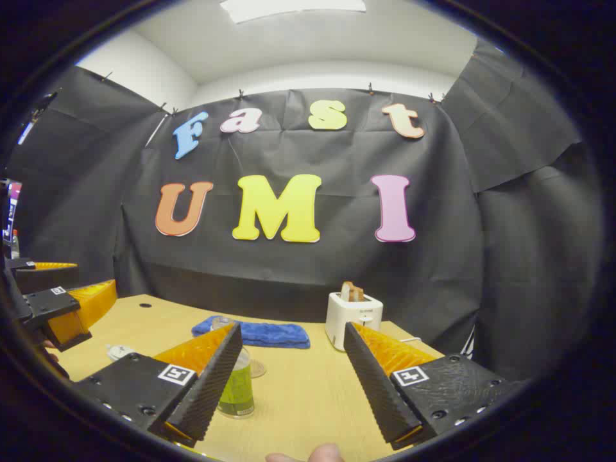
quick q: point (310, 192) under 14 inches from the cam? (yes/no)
no
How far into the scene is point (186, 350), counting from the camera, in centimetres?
8.5 centimetres.
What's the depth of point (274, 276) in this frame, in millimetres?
The camera is 745 millimetres from point (274, 276).
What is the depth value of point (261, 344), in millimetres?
Roughly 490 millimetres.
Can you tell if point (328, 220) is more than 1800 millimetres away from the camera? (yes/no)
no
